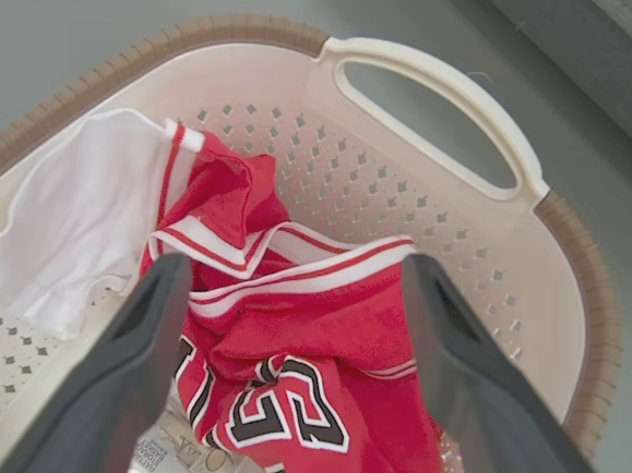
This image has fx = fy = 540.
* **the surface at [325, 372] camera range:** 8.7 in.
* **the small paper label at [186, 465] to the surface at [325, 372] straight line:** 4.1 in.
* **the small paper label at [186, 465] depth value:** 10.4 in.
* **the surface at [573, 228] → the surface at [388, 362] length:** 3.6 in.
